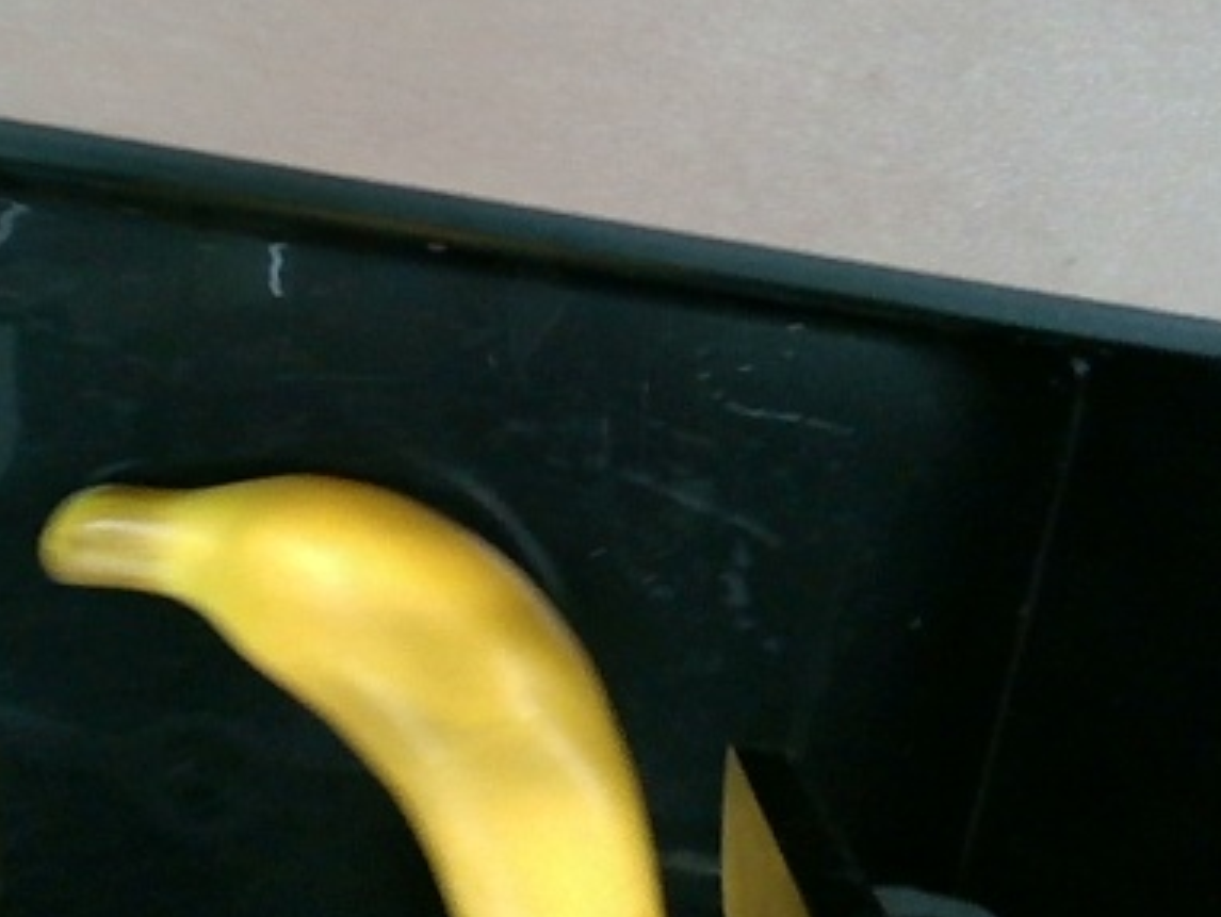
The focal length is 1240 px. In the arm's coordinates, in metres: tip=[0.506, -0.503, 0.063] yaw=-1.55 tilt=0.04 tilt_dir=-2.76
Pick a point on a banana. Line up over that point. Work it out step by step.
Banana: at (359, 599)
Spot straight below the gripper: (371, 696)
Gap right in the image ≈ -0.002 m
Gap up in the image ≈ 0.017 m
Image right, in the arm's axes = (cos(yaw), sin(yaw)) = (cos(-1.55), sin(-1.55)) = (0.021, -1.000)
Image up, in the arm's axes = (-sin(yaw), cos(yaw)) = (1.000, 0.021)
Move = gap right * image right + gap up * image up = -0.002 * (0.021, -1.000) + 0.017 * (1.000, 0.021) = (0.017, 0.002) m
Target = tip + move = (0.506, -0.503) + (0.017, 0.002) = (0.523, -0.501) m
Distance to move = sqrt(0.017^2 + 0.002^2) = 0.017 m
Lined up before moving (within 0.02 m)? 0.017 < 0.02, so yes
